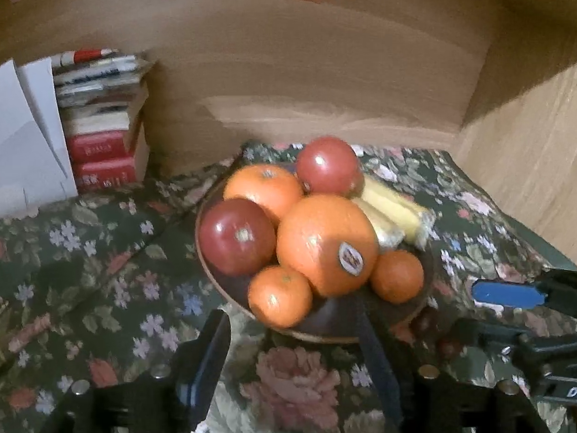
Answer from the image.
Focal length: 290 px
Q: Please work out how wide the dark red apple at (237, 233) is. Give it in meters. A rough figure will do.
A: 0.05 m
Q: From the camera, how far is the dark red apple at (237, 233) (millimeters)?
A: 162 mm
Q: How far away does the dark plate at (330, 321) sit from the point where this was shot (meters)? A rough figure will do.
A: 0.17 m
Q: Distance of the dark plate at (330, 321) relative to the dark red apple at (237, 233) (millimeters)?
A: 77 mm
